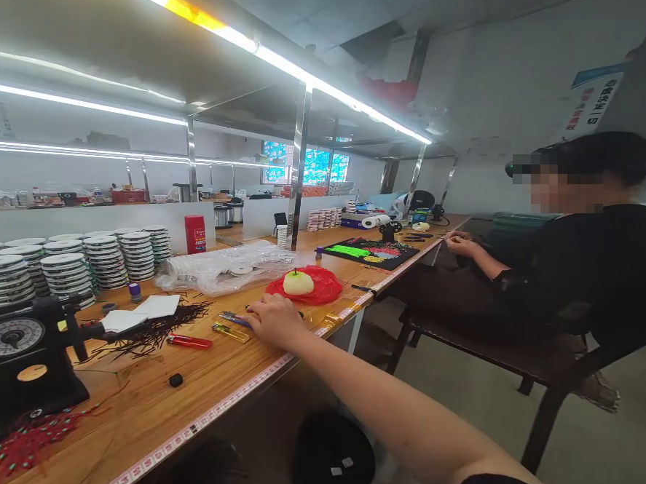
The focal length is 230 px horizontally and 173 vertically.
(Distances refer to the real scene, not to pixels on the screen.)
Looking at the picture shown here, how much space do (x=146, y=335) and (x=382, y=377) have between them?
38.7 centimetres

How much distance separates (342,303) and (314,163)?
4.10 meters

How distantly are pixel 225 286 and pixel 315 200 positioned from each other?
1.23m

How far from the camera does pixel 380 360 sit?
49.45 inches

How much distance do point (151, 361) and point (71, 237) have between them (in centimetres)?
47.0

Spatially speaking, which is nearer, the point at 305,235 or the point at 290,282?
the point at 290,282

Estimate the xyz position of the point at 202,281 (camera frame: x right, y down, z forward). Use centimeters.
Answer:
(-28.0, 12.4, 49.8)

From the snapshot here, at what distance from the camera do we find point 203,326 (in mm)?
415

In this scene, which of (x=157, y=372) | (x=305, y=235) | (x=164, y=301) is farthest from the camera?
(x=305, y=235)

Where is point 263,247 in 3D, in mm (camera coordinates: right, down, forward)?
(-194, 26, 736)

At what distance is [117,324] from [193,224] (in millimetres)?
443

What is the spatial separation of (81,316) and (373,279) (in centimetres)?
74.3

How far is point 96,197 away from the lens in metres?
2.02

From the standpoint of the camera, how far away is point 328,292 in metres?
0.60

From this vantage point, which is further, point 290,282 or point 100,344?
point 290,282

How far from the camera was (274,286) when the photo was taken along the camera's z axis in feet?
1.94

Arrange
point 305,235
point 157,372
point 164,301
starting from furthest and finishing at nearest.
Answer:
point 305,235 > point 164,301 > point 157,372

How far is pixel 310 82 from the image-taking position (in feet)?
1.79

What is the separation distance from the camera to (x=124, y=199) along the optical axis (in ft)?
7.57

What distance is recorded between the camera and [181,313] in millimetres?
437

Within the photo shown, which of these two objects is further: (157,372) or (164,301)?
(164,301)

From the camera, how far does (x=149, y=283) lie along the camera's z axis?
509mm

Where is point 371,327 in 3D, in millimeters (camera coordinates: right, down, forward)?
(260, 644, 1456)
